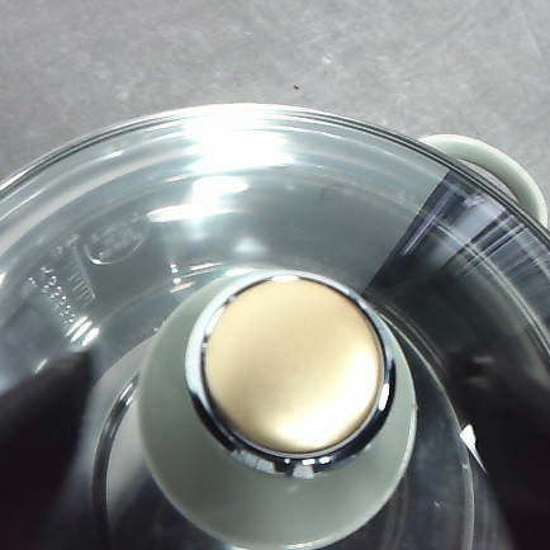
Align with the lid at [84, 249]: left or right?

Left.

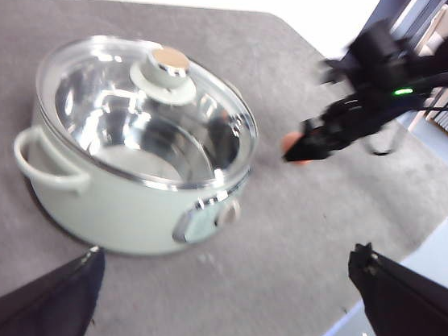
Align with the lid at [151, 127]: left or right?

Left.

